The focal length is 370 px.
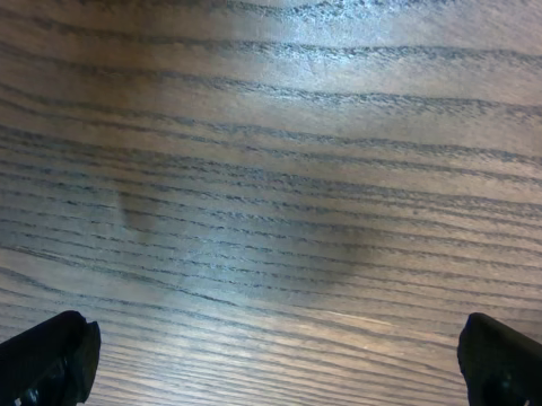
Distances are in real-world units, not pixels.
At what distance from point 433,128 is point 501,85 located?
2.3 cm

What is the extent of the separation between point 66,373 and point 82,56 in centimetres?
7.8

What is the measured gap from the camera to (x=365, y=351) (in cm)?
15.7

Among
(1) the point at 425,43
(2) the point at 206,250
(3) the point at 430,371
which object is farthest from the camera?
(3) the point at 430,371

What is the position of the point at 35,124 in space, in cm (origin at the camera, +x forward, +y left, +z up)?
(9.7, 6.3, 2.1)

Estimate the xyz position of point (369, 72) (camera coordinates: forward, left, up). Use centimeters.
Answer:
(10.2, -2.7, 3.6)

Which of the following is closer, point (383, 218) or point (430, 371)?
point (383, 218)

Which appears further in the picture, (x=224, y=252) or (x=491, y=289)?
(x=491, y=289)

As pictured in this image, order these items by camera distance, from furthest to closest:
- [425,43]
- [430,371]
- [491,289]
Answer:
[430,371] > [491,289] > [425,43]

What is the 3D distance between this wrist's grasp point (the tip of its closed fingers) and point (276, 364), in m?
0.07

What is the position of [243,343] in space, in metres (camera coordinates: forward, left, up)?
(0.145, 0.011, -0.056)

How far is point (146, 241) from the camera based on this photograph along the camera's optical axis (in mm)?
118

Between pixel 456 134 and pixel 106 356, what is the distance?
0.15 meters

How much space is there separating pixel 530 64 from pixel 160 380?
0.563 feet

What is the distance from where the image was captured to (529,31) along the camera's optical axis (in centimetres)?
10.3

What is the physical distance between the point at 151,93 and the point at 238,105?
2.3 centimetres

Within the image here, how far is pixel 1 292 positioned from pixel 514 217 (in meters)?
0.18

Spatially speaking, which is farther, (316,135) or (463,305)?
(463,305)

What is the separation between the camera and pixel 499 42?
0.339ft

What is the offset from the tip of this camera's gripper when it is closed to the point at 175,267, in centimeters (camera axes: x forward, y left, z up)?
(2.9, 3.0, 1.2)

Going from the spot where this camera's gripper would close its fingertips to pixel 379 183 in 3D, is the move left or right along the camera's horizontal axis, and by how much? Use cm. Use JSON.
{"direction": "right", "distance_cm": 3.8}

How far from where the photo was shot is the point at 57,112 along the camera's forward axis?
0.316 feet

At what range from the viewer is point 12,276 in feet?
0.39

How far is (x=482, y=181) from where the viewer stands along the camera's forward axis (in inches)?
4.89

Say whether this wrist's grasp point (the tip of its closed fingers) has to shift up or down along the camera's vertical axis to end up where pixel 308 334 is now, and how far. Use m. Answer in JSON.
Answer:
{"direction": "down", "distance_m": 0.019}

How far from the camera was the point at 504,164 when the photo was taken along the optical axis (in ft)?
0.40

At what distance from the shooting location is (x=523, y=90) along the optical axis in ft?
0.36
